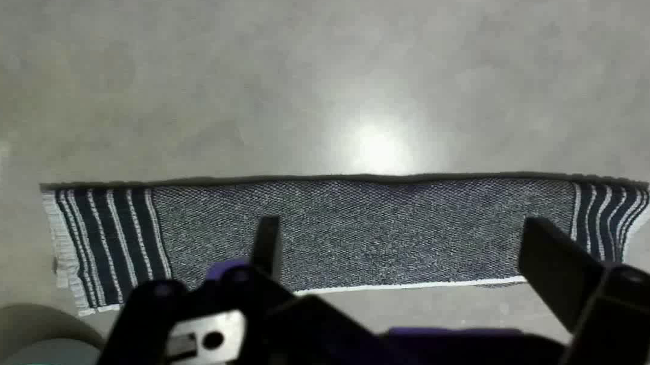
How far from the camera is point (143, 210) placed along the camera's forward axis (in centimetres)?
46.1

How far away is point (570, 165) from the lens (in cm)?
51.1

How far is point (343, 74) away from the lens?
43.5 cm

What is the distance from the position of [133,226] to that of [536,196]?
445 millimetres

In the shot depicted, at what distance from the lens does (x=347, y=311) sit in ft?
1.88

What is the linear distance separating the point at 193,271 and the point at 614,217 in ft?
1.63

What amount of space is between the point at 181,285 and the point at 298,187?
0.36m

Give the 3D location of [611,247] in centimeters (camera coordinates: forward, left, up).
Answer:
(54.1, -34.9, -8.0)

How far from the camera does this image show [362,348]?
83 millimetres

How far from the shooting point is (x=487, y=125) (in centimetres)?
47.7

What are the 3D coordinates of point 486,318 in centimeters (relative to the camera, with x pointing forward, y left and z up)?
(60.6, -22.1, -18.7)

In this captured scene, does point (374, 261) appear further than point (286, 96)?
Yes

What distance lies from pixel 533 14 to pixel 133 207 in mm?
445

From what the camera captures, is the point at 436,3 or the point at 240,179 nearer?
the point at 436,3

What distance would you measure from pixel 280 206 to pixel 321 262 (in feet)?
0.29

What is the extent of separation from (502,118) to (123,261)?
0.44 meters

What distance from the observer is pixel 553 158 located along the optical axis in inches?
19.86

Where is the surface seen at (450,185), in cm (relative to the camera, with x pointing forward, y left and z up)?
(48.9, -13.9, -0.3)

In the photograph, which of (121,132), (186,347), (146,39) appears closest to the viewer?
(186,347)

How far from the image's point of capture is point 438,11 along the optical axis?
42.0 cm

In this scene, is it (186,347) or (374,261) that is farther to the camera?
(374,261)

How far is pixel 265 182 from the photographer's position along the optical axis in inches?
18.46

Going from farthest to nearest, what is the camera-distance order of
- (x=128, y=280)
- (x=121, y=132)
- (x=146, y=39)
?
(x=128, y=280) → (x=121, y=132) → (x=146, y=39)
